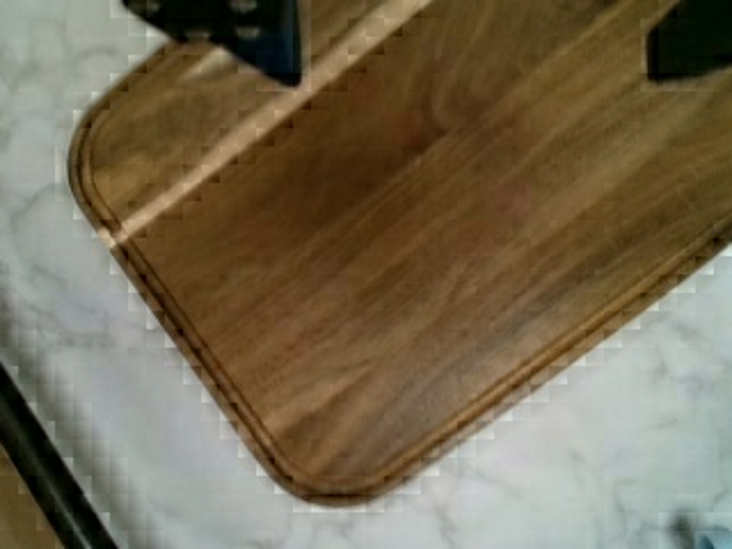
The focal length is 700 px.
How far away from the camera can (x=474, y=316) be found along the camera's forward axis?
417 millimetres

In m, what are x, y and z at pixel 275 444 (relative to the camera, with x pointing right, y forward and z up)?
(-0.054, 0.419, -0.102)

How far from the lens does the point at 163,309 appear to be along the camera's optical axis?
0.44m

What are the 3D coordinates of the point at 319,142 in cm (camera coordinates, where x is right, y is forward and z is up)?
(-2.9, 43.7, 8.2)

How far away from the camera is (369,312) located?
422 mm

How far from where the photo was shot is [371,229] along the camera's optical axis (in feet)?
1.40

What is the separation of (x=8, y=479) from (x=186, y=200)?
19.6cm

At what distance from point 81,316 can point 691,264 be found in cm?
37.5

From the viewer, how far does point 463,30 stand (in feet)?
1.43

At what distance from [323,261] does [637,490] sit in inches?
8.80

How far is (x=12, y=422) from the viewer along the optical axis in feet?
1.16

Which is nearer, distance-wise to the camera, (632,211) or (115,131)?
(632,211)

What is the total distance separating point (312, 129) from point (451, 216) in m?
0.10

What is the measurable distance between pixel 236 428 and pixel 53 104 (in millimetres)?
250

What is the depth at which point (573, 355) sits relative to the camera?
1.367 feet

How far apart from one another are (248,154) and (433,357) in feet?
0.56

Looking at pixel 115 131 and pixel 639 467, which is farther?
pixel 115 131

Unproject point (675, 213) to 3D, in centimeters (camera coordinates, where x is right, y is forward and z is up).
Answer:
(17.8, 41.6, 3.5)

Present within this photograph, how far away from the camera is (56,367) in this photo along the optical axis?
45.0cm

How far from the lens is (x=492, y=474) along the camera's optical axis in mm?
422
